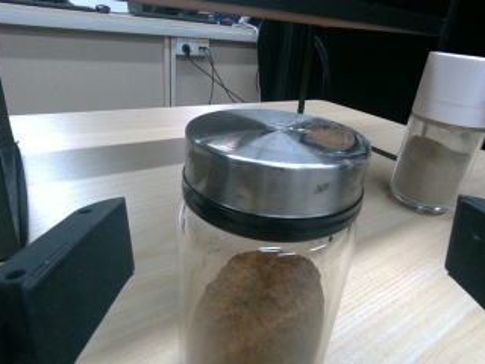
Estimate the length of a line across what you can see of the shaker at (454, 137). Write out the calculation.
Physical size ≈ 16.5 cm
Opposite edges: (430, 213), (481, 58)
Apparent size = √((481 − 430)² + (213 − 58)²) = 163 px
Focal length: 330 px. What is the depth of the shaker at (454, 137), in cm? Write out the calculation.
Distance = focal length × physical size ÷ apparent size = 330 × 16.5 ÷ 163 = 33.4 cm
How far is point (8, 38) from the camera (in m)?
1.306
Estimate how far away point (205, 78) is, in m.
1.820
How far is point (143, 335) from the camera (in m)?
0.202
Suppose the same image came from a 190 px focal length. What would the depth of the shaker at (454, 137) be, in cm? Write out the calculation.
Distance = focal length × physical size ÷ apparent size = 190 × 16.5 ÷ 163 = 19.2 cm
